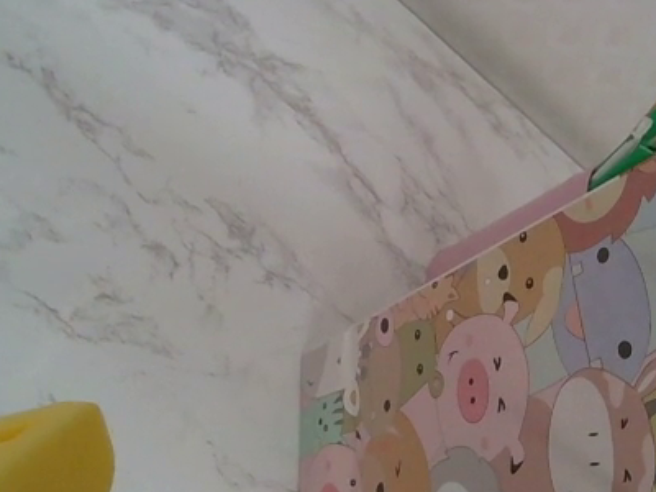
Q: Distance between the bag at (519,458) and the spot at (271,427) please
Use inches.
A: It comes to 7.2 in.
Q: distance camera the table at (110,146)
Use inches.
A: Approximately 15.7 in.
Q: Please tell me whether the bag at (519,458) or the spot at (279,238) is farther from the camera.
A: The spot at (279,238) sits farther back.
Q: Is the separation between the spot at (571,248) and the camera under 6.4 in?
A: no
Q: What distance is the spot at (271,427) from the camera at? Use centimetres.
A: It's about 38.4 cm away.
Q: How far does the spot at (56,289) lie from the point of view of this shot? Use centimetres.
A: Somewhere near 35.0 cm.
